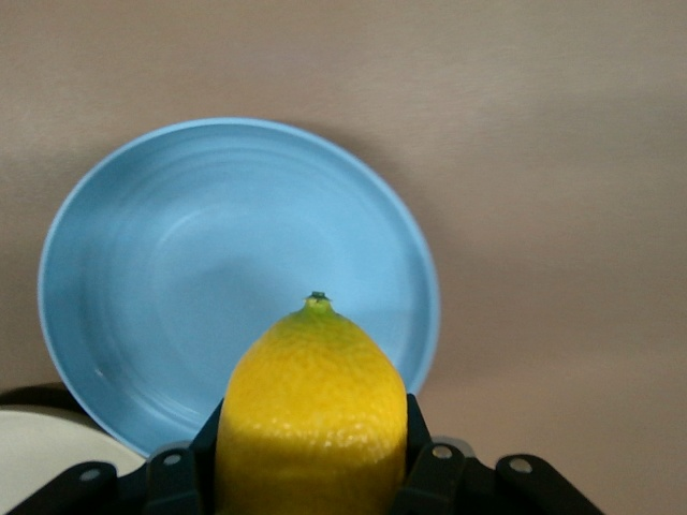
Question: How far does the yellow lemon near (311, 412) lie from the point of view of this shot? Measure in cm.
Answer: 10.3 cm

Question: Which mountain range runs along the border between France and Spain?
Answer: The Pyrenees run along the border between France and Spain.

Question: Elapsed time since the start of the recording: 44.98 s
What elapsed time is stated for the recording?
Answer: 44.98 seconds

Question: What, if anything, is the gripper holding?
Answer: The gripper is holding a yellow lemon.

Question: Taking depth into account, what's the distance between point (219, 270) and point (419, 309)? Measure in cm.
Answer: 10.6 cm

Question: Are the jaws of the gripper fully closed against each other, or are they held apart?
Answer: The jaws are held apart, with an object between them.

Question: For point (219, 270) and point (199, 148), how much farther from the camera is the first? Measure in cm.
Answer: 2.9 cm

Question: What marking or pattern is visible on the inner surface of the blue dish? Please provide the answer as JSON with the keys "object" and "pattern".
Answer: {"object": "blue dish", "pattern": "faint concentric rings"}

